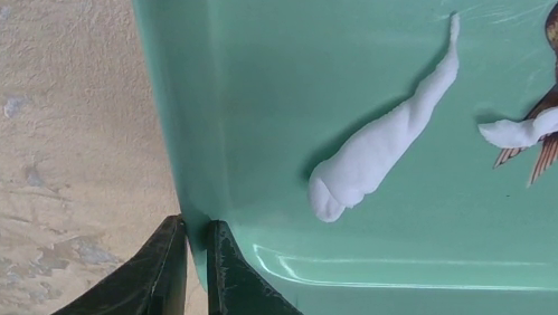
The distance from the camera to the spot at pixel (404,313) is 7 inches.
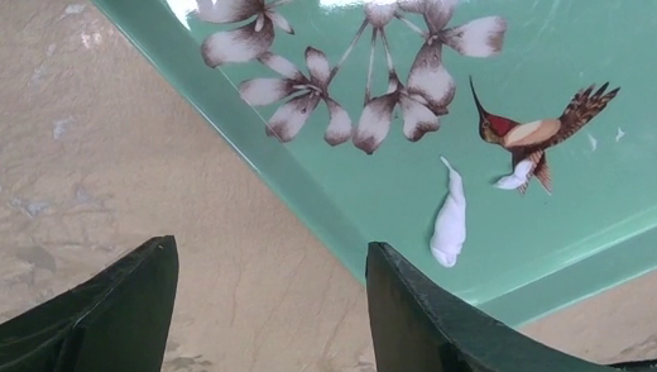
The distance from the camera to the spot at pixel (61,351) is 3 inches.
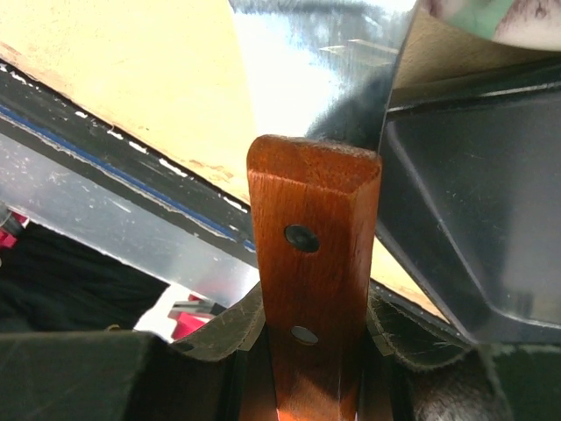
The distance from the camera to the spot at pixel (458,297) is 8 inches.
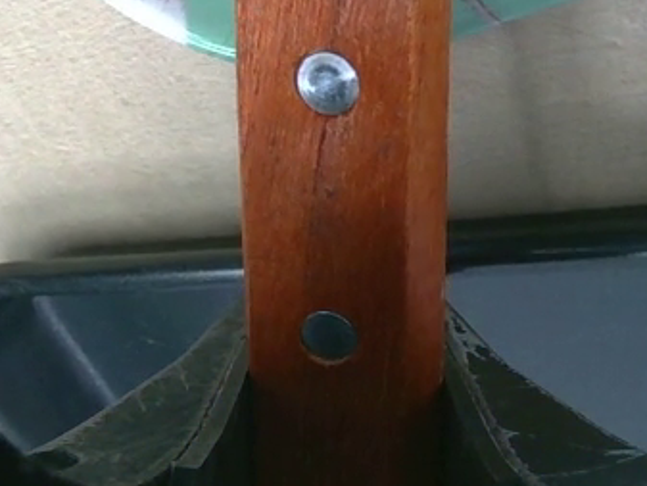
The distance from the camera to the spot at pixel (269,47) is 3 inches.
